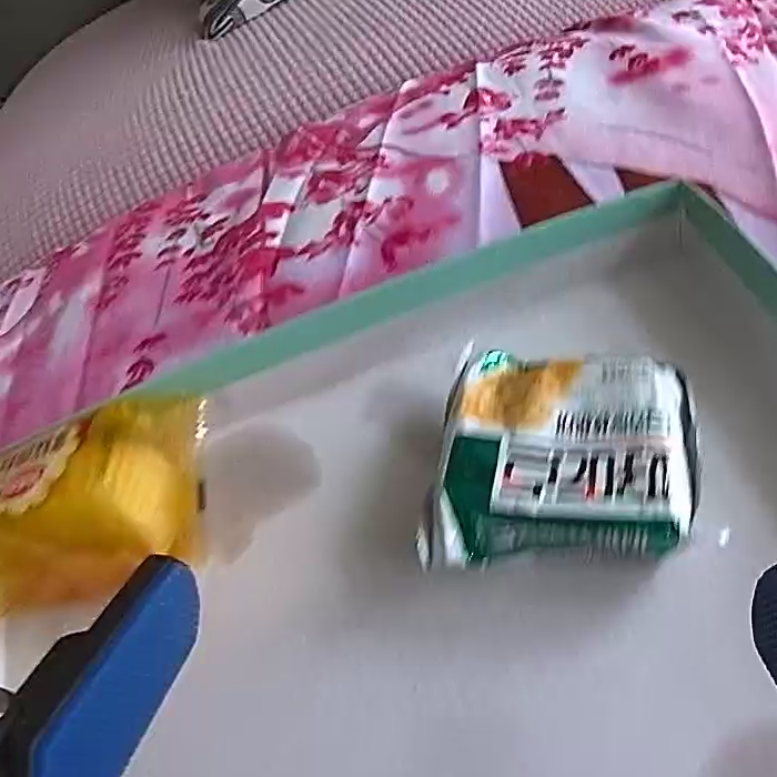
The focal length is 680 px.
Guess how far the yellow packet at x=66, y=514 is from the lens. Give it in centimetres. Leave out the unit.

16.5

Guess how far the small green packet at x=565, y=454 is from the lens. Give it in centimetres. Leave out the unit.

16.3

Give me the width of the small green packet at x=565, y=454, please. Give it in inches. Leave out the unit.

2.5

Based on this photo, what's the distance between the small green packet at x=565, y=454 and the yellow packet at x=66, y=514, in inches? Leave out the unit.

5.4

